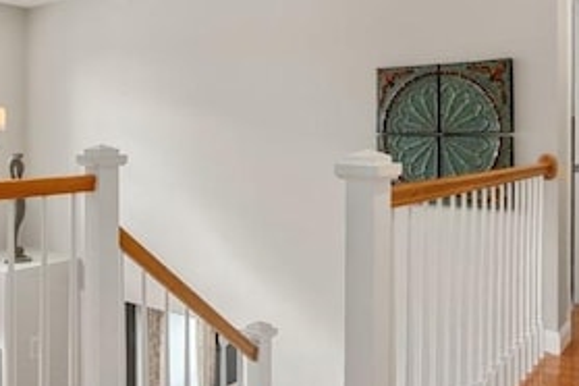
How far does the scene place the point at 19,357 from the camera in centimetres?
549

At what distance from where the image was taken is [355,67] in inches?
159

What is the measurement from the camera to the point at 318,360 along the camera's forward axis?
4336mm

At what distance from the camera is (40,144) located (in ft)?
20.7

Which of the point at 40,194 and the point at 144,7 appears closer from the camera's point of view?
the point at 40,194

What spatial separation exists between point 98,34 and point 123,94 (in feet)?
2.18

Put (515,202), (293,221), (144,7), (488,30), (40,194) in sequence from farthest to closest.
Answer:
(144,7)
(293,221)
(488,30)
(515,202)
(40,194)

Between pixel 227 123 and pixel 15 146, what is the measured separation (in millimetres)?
2789

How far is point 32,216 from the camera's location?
6.40 meters

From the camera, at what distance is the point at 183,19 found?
16.5 ft

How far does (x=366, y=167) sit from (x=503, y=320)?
1.44 meters

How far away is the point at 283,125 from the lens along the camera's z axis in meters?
4.48

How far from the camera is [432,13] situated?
144 inches

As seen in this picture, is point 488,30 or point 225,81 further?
point 225,81

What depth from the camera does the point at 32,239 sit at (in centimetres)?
639

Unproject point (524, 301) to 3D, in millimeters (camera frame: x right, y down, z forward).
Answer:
(1093, 493, 2972)

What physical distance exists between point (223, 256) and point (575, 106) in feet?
9.04

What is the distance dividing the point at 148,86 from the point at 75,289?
3.41 metres

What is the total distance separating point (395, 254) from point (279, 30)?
295 cm

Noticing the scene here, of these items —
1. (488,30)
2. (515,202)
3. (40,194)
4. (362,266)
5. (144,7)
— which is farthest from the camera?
(144,7)

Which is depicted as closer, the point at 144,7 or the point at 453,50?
the point at 453,50

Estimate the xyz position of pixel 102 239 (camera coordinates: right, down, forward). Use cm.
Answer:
(-67, 16, 228)

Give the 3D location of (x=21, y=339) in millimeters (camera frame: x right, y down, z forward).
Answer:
(-2271, 1213, 5526)
